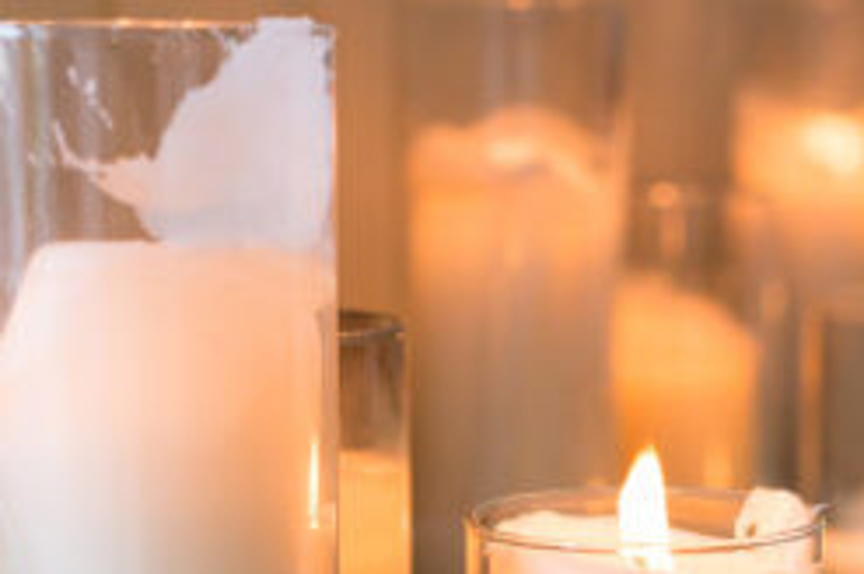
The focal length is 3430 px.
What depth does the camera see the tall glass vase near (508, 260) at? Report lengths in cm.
118.5
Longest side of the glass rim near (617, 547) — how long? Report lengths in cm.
9.3
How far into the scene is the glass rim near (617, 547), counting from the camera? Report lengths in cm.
85.0
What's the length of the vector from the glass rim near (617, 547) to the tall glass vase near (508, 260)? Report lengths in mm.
351
